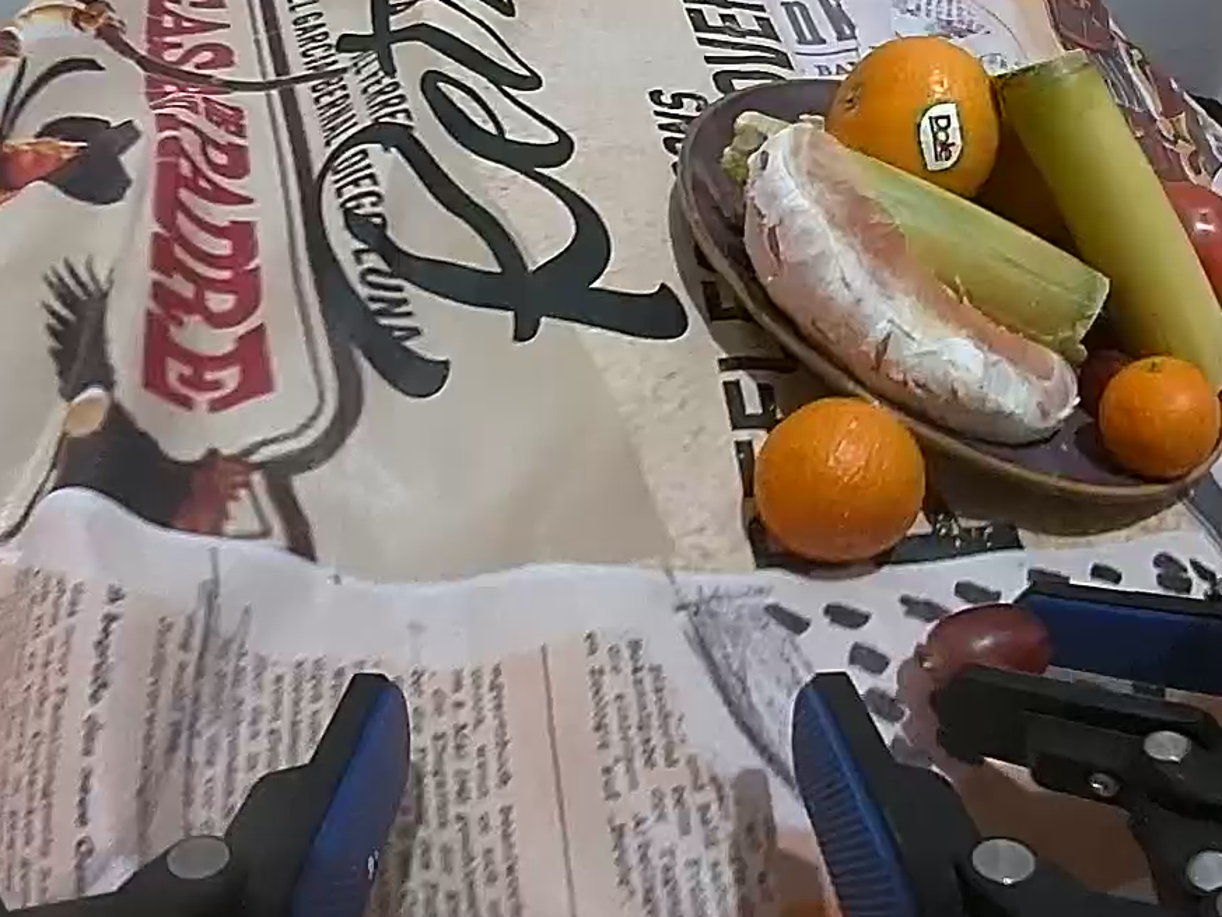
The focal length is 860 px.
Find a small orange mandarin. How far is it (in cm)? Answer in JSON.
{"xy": [840, 476], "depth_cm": 16.9}
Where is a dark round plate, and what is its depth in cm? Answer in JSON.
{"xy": [1065, 464], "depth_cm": 19.8}
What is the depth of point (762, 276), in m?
0.196
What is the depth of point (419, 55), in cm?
27.7
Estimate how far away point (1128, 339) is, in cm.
21.6
